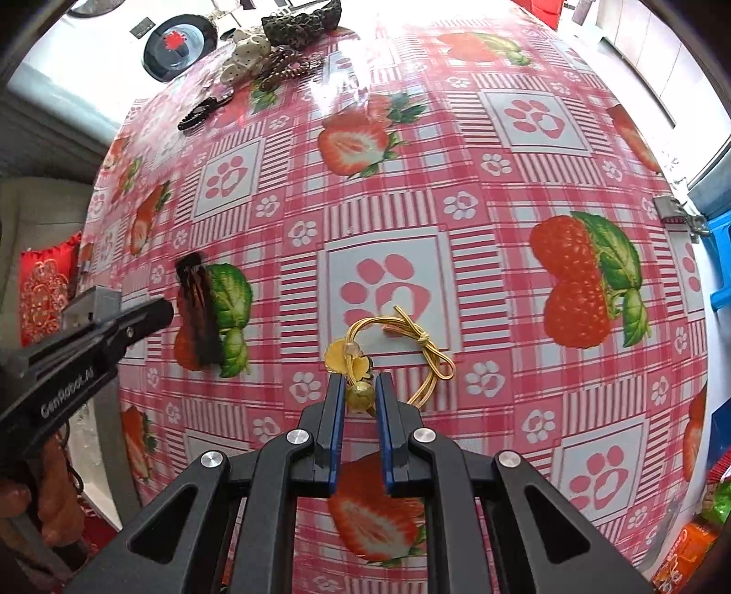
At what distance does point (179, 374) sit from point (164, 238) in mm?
135

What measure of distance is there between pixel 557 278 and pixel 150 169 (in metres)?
0.456

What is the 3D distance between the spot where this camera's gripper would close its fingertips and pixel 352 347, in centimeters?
2.0

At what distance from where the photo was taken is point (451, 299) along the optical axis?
0.144m

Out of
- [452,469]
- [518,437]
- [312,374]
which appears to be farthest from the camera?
[312,374]

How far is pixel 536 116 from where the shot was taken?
0.143 metres

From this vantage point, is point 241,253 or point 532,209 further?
point 241,253

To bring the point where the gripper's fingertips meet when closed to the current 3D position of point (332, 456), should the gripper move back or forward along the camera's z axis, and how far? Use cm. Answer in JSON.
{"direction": "back", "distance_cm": 6.1}

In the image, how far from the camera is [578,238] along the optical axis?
0.127 metres

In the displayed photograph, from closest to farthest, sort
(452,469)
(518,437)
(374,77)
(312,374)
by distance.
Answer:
(452,469) < (518,437) < (312,374) < (374,77)

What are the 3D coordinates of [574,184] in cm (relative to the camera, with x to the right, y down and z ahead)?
(14.1, -8.3, 13.0)

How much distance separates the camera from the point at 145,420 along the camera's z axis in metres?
0.196

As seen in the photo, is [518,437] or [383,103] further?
[383,103]

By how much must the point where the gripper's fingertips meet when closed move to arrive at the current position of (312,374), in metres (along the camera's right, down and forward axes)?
(-0.028, 0.000, 0.029)

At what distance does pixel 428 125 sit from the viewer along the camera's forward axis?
0.538 ft

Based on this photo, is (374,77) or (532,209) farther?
(374,77)

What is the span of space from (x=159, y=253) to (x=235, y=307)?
0.129 meters

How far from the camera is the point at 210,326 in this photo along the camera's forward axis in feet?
0.591

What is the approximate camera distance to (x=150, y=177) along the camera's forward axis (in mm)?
261

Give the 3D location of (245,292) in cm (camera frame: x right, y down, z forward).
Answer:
(-7.8, -1.2, 18.0)

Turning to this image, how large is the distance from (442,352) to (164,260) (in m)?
0.248

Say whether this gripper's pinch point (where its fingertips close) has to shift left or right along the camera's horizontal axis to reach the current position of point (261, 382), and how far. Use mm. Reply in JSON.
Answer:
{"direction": "left", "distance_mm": 63}

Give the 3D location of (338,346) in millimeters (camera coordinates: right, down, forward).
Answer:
(-10, 18, 137)

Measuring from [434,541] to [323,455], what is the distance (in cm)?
3.8

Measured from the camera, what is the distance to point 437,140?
160mm

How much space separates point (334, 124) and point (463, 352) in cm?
19.0

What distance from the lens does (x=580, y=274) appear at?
0.124m
